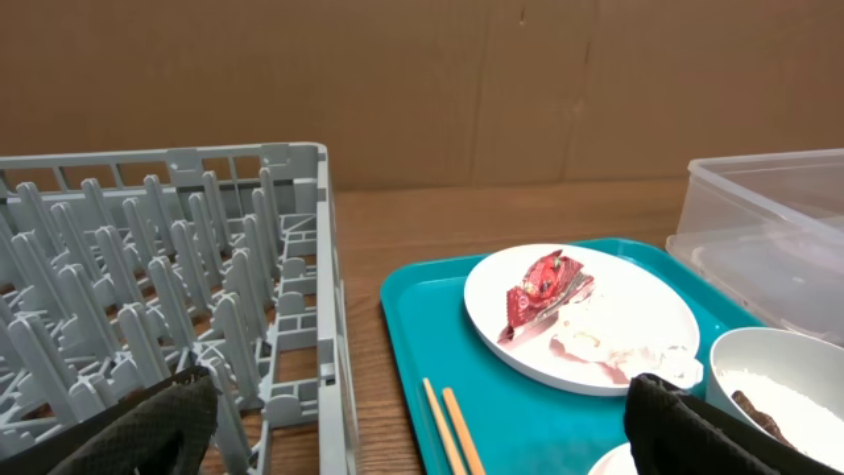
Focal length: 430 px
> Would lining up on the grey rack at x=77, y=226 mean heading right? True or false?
false
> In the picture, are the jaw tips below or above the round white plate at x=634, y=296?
below
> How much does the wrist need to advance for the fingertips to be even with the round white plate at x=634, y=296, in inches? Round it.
10
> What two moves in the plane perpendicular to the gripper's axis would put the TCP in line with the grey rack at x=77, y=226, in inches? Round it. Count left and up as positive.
(12, -3)
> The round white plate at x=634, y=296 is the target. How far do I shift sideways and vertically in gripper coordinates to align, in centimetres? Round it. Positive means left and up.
(-19, -14)
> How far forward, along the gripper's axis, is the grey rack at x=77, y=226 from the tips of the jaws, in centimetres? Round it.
27
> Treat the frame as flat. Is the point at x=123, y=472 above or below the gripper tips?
below
